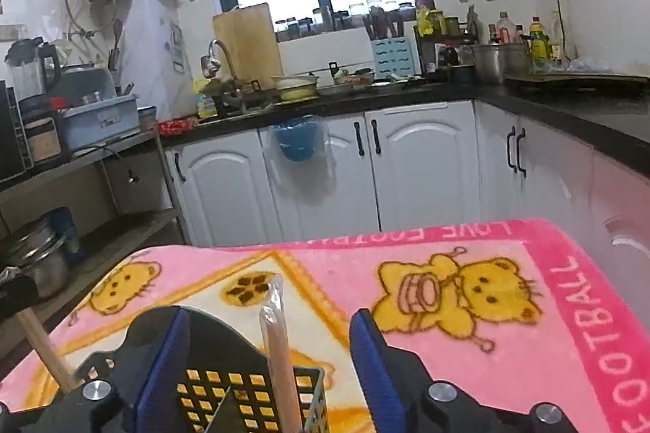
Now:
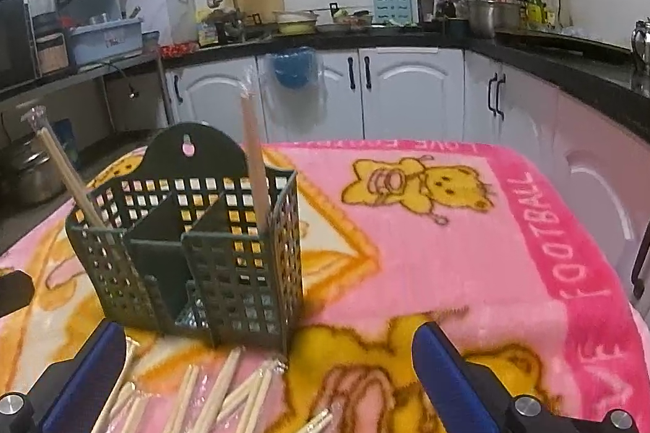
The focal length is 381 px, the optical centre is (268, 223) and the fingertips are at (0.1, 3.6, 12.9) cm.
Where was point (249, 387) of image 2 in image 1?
out of view
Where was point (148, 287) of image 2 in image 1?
out of view
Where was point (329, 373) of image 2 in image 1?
out of view
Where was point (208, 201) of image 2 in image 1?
[213, 394]
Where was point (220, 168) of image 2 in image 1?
[226, 361]
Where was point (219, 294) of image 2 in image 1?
out of view
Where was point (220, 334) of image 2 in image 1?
out of view
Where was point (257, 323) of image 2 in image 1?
out of view
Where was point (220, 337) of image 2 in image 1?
out of view
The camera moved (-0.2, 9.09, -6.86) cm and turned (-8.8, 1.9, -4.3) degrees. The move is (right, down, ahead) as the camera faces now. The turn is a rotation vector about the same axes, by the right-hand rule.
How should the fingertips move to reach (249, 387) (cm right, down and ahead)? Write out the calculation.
Same point in image 1: out of view, so can't triangulate
Depth ≈ 25.5 cm
Right of the camera ≈ -1.4 cm
Down from the camera ≈ 11.7 cm
From the fingertips = (right, down, depth) - fingertips = (-1.4, 11.7, 25.5) - (0.1, 3.6, 12.9) = (-1.5, 8.1, 12.6) cm
Between the fingers? no
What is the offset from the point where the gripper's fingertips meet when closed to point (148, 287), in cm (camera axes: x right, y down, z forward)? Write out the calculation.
Same point in image 1: out of view, so can't triangulate
Depth ≈ 28.7 cm
Right of the camera ≈ -9.5 cm
Down from the camera ≈ 5.0 cm
From the fingertips = (right, down, depth) - fingertips = (-9.5, 5.0, 28.7) - (0.1, 3.6, 12.9) = (-9.6, 1.4, 15.8) cm
Between the fingers? no
